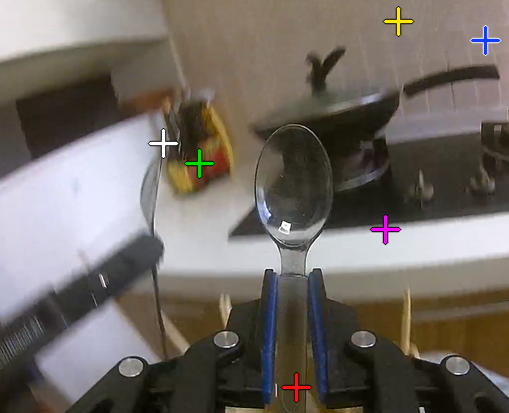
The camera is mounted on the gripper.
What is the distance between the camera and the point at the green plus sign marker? Its depth is about 85.4 cm.
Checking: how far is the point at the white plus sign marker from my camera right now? Somewhere near 87.7 cm.
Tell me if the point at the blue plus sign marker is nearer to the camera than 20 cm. No
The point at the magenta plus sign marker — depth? Roughly 37.6 cm.
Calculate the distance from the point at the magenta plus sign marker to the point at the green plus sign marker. roughly 59.9 cm
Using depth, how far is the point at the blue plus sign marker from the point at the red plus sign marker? About 90.7 cm, straight-line.
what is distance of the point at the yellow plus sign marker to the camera Roughly 64.0 cm.
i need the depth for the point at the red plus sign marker Depth: 10.2 cm.
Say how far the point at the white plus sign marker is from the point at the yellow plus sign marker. ~75.1 cm
